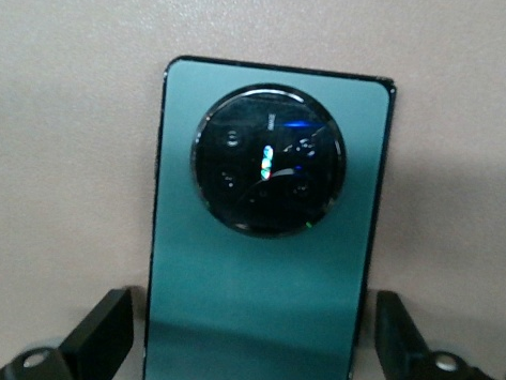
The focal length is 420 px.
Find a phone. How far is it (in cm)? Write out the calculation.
Position in the image: (272, 152)
Edge pixels: (154, 230), (369, 250)
Apparent size = sqrt((369 - 154)^2 + (250 - 230)^2) = 216 px
Actual size ≈ 7.1 cm
Distance from the camera = focal length * actual size / apparent size = 420 * 7.1 / 216 = 13.8 cm
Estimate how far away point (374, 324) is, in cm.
14.6
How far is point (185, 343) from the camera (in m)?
0.141
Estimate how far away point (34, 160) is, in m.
0.144
